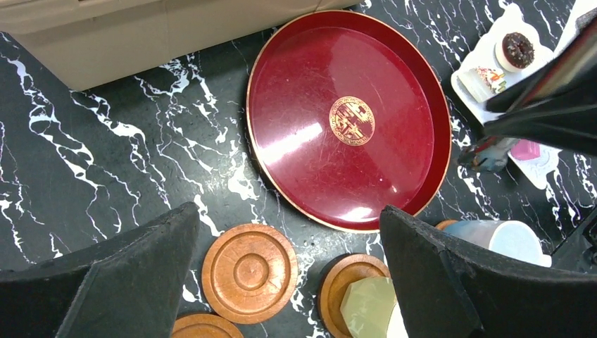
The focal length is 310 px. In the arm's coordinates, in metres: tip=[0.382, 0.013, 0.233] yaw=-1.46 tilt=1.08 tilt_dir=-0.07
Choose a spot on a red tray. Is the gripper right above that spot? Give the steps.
Red tray: at (349, 115)
Going straight down, the gripper lands at: (228, 218)
Error right in the picture: about 0.158 m
Error up in the picture: about 0.141 m
Picture right, in the arm's axes = (cos(yaw), sin(yaw)) = (cos(-1.46), sin(-1.46)) = (0.111, -0.994)
Picture up, in the arm's axes = (-sin(yaw), cos(yaw)) = (0.994, 0.111)
Move = error right * picture right + error up * picture up = 0.158 * (0.111, -0.994) + 0.141 * (0.994, 0.111) = (0.158, -0.141) m
New position = tip + move = (0.382, 0.013) + (0.158, -0.141) = (0.540, -0.128) m
Length of the move = sqrt(0.158^2 + (-0.141)^2) = 0.212 m
Lined up (within 0.02 m)? 0.212 >= 0.02, so no
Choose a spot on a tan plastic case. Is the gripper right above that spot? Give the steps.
Tan plastic case: at (98, 40)
Going straight down, the gripper lands at: (228, 218)
Error right in the picture: about -0.125 m
Error up in the picture: about 0.140 m
Picture right, in the arm's axes = (cos(yaw), sin(yaw)) = (cos(-1.46), sin(-1.46)) = (0.111, -0.994)
Picture up, in the arm's axes = (-sin(yaw), cos(yaw)) = (0.994, 0.111)
Move = error right * picture right + error up * picture up = -0.125 * (0.111, -0.994) + 0.140 * (0.994, 0.111) = (0.125, 0.140) m
New position = tip + move = (0.382, 0.013) + (0.125, 0.140) = (0.507, 0.153) m
Length of the move = sqrt(0.125^2 + 0.140^2) = 0.188 m
Lined up (within 0.02 m)? 0.188 >= 0.02, so no
